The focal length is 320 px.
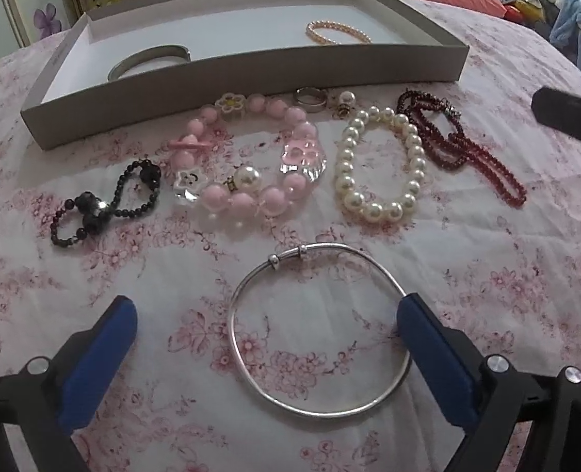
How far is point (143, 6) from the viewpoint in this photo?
249mm

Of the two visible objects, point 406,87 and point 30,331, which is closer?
point 30,331

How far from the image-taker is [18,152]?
6.18 inches

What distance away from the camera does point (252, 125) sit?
17.2cm

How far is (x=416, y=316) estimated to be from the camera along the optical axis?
10.0 centimetres

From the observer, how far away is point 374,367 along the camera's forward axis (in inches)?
4.26

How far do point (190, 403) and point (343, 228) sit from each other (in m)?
0.095

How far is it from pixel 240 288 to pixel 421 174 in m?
0.104

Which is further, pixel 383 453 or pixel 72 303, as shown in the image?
pixel 72 303

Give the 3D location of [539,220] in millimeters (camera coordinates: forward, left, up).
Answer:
(147, -151, 6)

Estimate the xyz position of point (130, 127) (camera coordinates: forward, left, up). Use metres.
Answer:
(0.168, 0.097, 0.065)

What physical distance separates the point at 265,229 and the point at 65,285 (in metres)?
0.095

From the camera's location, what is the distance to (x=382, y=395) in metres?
0.102

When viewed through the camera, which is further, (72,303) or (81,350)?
(72,303)

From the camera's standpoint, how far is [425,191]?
0.153 metres

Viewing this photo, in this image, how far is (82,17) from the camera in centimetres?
21.8

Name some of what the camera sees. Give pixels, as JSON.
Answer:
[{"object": "silver bangle", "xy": [317, 331]}]

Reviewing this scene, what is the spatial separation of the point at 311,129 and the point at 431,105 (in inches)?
3.94
